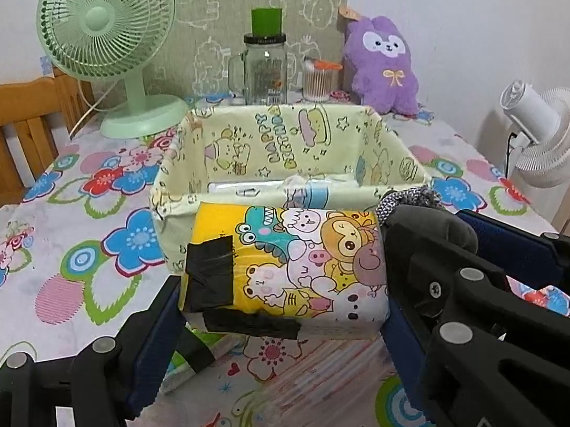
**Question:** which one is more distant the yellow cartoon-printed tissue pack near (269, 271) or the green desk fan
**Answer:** The green desk fan

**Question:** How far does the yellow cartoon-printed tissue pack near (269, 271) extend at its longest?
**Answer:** Approximately 7.2 cm

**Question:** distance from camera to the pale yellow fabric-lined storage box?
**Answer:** Approximately 35.2 cm

